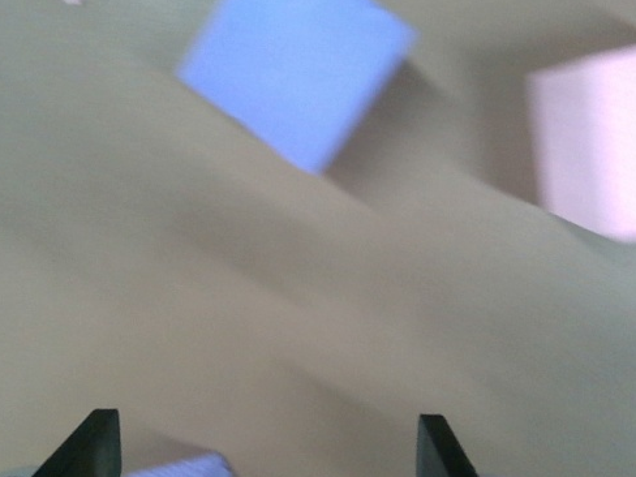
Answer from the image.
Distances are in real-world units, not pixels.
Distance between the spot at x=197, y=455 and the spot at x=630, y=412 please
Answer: 223 millimeters
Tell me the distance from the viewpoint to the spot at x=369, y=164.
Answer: 235 millimeters
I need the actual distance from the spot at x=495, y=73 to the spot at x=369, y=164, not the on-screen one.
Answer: 66 millimeters
